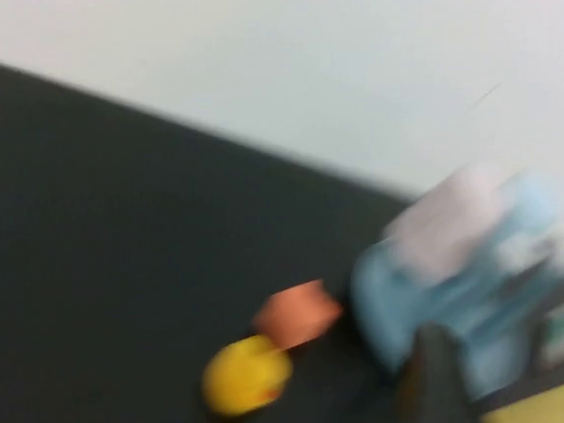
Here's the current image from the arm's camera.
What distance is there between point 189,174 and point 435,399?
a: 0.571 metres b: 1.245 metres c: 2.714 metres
a
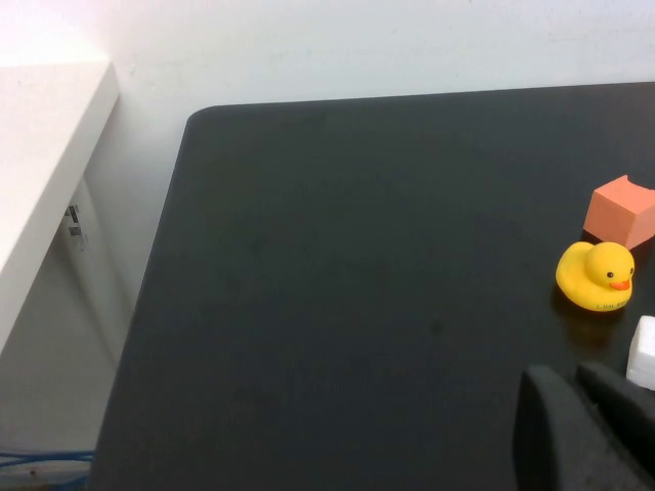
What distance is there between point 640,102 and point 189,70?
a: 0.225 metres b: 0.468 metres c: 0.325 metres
b
